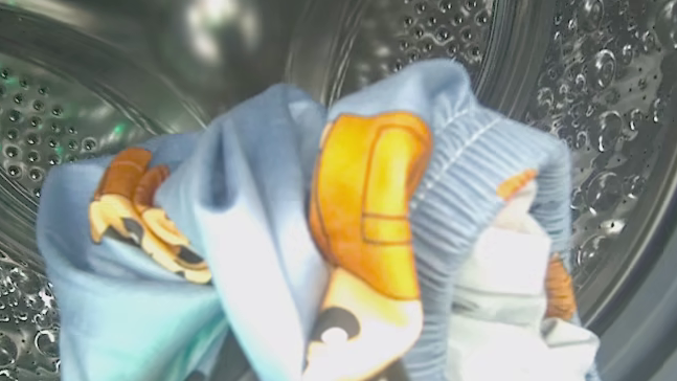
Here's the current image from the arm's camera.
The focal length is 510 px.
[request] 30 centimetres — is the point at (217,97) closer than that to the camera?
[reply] No.
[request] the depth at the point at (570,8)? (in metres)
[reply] 0.339 metres.
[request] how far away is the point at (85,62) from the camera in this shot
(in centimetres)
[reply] 37.4 centimetres.
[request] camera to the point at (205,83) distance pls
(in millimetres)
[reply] 390 millimetres.
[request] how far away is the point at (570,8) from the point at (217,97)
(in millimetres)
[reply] 251 millimetres.
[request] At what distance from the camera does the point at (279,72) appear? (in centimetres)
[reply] 39.5 centimetres.
